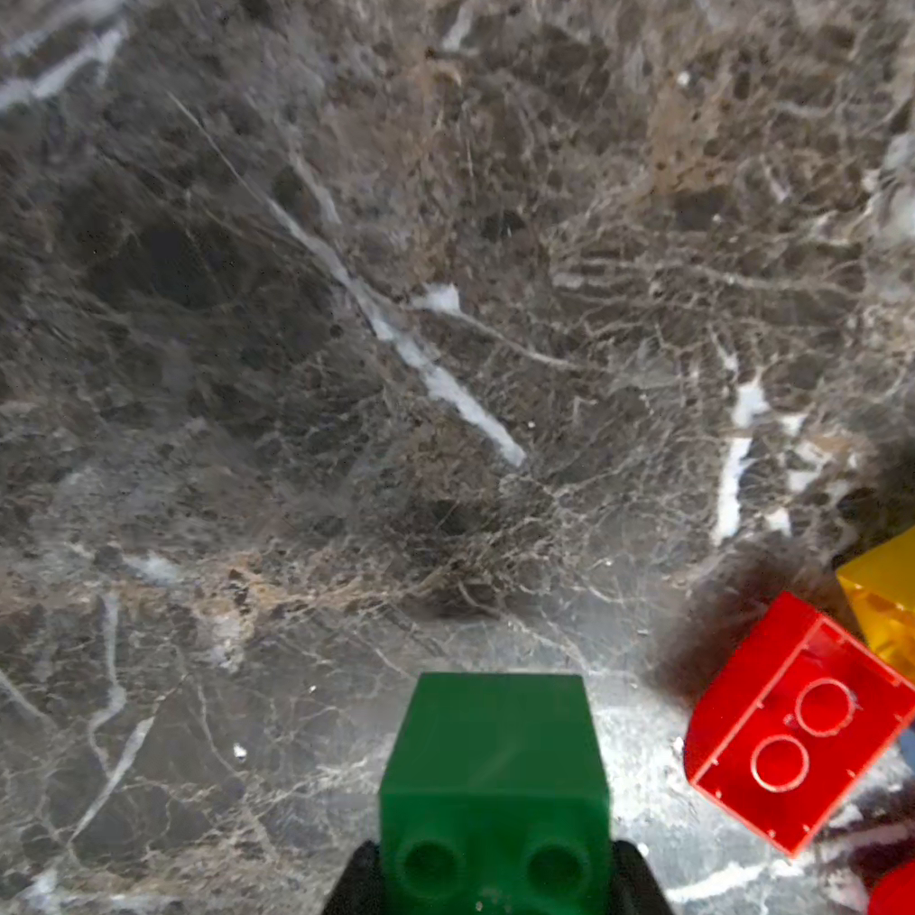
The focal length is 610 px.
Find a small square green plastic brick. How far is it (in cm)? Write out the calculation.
Location: (494, 799)
Endpoints: (381, 845), (609, 845)
Span in the image = 609 - 381 = 228 px
Actual span ≈ 3.0 cm
Depth = focal length × actual span / span in the image = 610 × 3.0 / 228 = 8.0 cm
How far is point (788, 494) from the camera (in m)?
0.153
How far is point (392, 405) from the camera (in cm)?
15.3
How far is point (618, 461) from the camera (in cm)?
15.3
